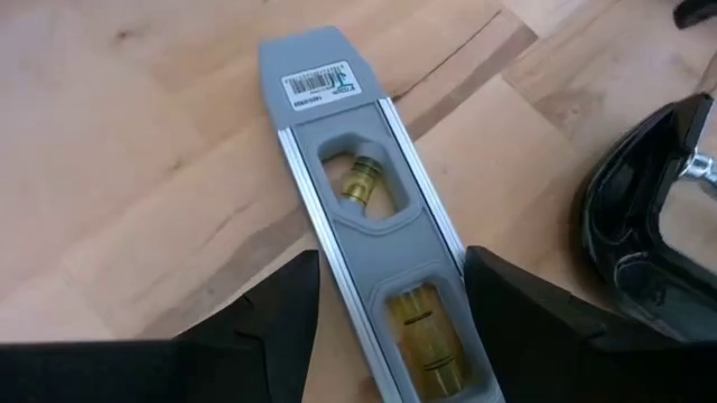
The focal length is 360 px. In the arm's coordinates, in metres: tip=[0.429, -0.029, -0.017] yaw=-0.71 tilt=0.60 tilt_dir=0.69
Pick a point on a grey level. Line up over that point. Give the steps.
Grey level: pixel (364, 213)
Going straight down, the gripper lands at: (395, 268)
Error right in the picture: about -0.011 m
Error up in the picture: about 0.013 m
Picture right, in the arm's axes = (cos(yaw), sin(yaw)) = (cos(-0.71), sin(-0.71)) = (0.758, -0.652)
Picture up, in the arm's axes = (-sin(yaw), cos(yaw)) = (0.652, 0.758)
Move = error right * picture right + error up * picture up = -0.011 * (0.758, -0.652) + 0.013 * (0.652, 0.758) = (0.000, 0.017) m
Goal = tip + move = (0.429, -0.029) + (0.000, 0.017) = (0.429, -0.012) m
Length of the move = sqrt(0.000^2 + 0.017^2) = 0.017 m
Lined up to begin with (within 0.02 m)? 0.017 < 0.02, so yes
